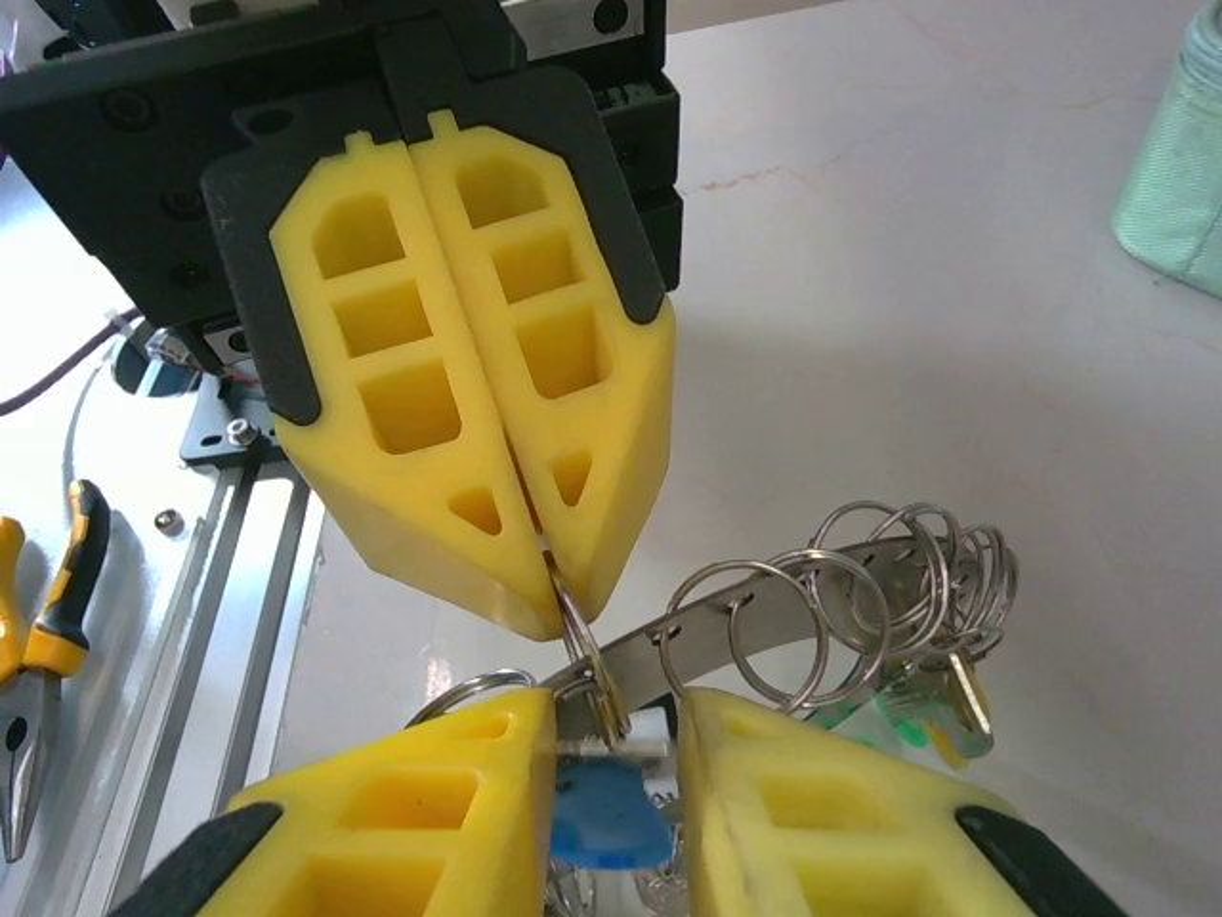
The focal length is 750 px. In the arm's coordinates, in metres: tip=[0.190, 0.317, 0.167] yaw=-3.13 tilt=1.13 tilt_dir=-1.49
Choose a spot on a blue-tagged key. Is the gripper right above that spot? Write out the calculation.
Blue-tagged key: at (608, 828)
Where the gripper would land: (691, 902)
Error right in the image ≈ -0.005 m
Error up in the image ≈ -0.006 m, after correcting for the viewing angle (in raw pixels, the point is above the landing spot)
Image right, in the arm's axes = (cos(yaw), sin(yaw)) = (cos(-3.13), sin(-3.13)) = (-1.000, -0.012)
Image up, in the arm's axes = (-sin(yaw), cos(yaw)) = (0.012, -1.000)
Move = error right × image right + error up × image up = -0.005 × (-1.000, -0.012) + (-0.006) × (0.012, -1.000) = (0.005, 0.006) m
New position = tip + move = (0.190, 0.317) + (0.005, 0.006) = (0.195, 0.323) m
Length of the move = √(0.005² + 0.006²) = 0.008 m
Lined up (within 0.02 m)? 0.008 < 0.02, so yes
